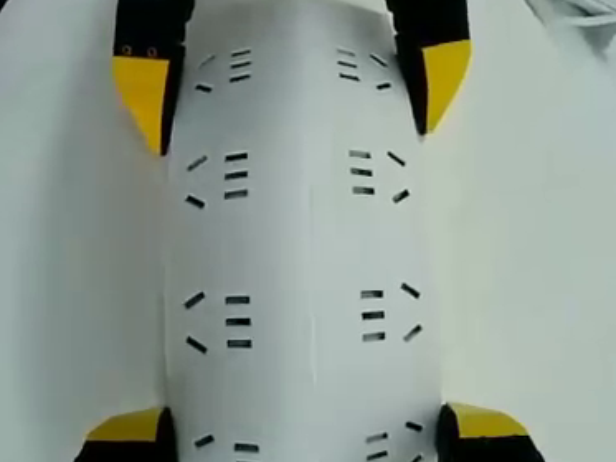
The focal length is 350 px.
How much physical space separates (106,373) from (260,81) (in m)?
0.124

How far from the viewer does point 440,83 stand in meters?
0.117

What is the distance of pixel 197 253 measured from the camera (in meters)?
0.104

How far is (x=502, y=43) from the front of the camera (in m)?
0.166

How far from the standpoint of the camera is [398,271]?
0.108 m

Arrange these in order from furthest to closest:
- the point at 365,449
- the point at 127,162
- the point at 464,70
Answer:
the point at 127,162, the point at 464,70, the point at 365,449

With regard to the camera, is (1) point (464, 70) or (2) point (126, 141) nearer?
(1) point (464, 70)

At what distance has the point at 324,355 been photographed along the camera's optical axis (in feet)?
0.308

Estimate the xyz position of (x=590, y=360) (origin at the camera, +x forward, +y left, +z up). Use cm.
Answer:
(12.7, -14.6, -6.2)

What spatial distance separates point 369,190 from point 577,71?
206 millimetres

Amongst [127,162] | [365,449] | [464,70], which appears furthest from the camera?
[127,162]

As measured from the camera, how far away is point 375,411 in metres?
0.093

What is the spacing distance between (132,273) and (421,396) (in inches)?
4.49

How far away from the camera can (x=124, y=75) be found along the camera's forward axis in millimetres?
98

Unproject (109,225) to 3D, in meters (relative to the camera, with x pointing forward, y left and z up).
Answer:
(0.127, 0.081, 0.004)

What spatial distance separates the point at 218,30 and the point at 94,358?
0.140 meters

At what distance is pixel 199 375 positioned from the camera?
0.094 m

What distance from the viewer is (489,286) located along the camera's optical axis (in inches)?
5.17

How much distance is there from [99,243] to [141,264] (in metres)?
0.022

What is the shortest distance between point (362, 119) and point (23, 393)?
184mm

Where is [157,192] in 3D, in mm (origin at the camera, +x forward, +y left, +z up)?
(131, 60, 17)

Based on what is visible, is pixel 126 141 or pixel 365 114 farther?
pixel 126 141
